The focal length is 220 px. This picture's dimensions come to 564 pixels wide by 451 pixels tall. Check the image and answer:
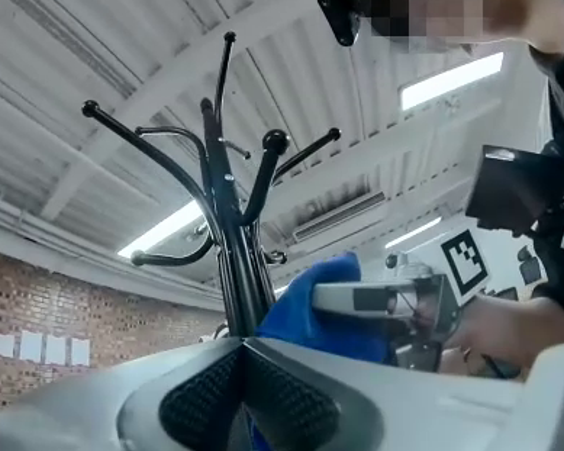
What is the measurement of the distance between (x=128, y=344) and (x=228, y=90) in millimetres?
3149

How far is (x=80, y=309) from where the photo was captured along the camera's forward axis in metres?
1.777

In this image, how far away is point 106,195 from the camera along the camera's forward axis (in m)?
1.796

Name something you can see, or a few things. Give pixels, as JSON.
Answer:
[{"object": "pole", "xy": [235, 248]}]

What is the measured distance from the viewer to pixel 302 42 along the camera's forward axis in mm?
1429

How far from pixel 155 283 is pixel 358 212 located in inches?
126.94

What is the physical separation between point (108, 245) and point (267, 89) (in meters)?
2.783

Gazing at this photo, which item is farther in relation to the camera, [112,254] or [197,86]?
[112,254]

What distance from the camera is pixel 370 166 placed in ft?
8.174

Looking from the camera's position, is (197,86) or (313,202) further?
(313,202)

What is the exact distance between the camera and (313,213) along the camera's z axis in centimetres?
339.0

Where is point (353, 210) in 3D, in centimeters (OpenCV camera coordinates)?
(99.2, -20.2, 306.0)

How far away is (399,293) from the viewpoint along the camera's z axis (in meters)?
0.200

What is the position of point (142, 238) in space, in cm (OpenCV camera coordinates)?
(-126.4, 11.9, 173.8)

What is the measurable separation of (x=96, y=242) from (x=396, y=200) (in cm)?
458.7

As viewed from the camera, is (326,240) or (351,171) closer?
(351,171)

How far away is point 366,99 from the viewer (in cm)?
202.3

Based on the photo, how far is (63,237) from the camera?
1.596 m
